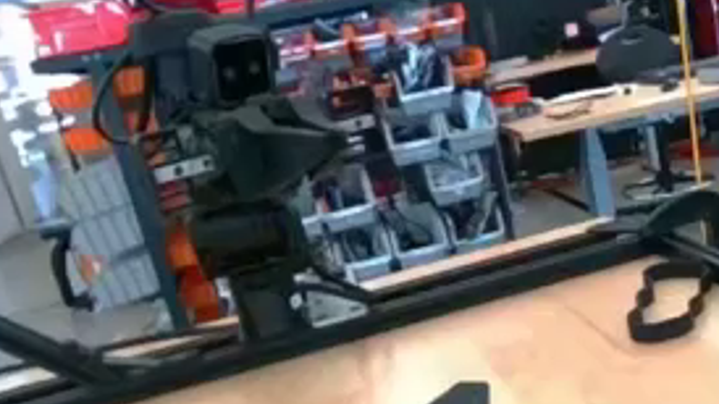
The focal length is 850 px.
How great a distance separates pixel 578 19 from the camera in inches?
169.73

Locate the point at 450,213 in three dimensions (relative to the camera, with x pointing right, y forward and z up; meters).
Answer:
(0.255, 2.346, -0.033)

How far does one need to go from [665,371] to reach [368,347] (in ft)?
0.89

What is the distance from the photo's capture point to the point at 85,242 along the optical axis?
9.224 feet

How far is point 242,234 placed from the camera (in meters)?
0.74

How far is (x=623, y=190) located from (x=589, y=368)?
307.1 cm

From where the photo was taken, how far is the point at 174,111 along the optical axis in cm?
67.7

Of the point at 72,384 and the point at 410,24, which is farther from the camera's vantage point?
the point at 410,24

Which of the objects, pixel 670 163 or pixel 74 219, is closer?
pixel 74 219

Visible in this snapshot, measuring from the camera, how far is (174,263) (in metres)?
2.66

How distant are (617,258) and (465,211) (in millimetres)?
1580

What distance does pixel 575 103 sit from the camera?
254.9 centimetres

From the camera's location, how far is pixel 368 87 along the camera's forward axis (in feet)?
7.45

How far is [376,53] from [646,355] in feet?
5.83

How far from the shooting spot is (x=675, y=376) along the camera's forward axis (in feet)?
1.71

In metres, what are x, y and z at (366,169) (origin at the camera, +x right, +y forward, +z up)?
(0.028, 2.310, 0.085)

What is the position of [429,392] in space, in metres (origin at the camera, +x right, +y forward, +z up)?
(0.051, 0.608, -0.137)

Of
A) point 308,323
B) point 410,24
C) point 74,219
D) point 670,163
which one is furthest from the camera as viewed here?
point 670,163

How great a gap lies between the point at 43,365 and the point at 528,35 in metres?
3.87

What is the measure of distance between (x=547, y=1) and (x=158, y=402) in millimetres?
3956

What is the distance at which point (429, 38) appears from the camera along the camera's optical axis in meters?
2.26

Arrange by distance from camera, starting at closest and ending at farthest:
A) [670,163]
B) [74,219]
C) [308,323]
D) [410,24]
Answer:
[308,323], [410,24], [74,219], [670,163]
